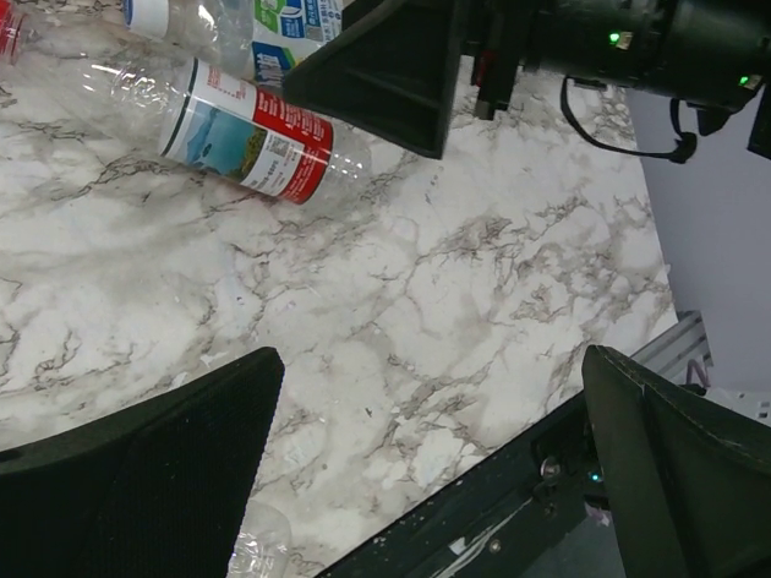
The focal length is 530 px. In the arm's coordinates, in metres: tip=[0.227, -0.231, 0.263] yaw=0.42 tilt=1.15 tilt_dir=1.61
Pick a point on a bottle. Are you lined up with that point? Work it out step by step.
Bottle: pixel (251, 32)
Where the gripper would land if it went straight down: (190, 361)
Error right in the picture ≈ 0.007 m
Error up in the picture ≈ 0.202 m
Picture right, in the arm's axes = (cos(yaw), sin(yaw)) = (cos(0.42), sin(0.42)) = (0.913, 0.408)
Picture up, in the arm's axes = (-sin(yaw), cos(yaw)) = (-0.408, 0.913)
Move = error right × picture right + error up × picture up = 0.007 × (0.913, 0.408) + 0.202 × (-0.408, 0.913) = (-0.076, 0.187) m
Target = tip + move = (0.227, -0.231) + (-0.076, 0.187) = (0.151, -0.044) m
Distance to move = √((-0.076)² + 0.187²) = 0.202 m
Lined up (within 0.02 m)? 0.202 ≥ 0.02, so no
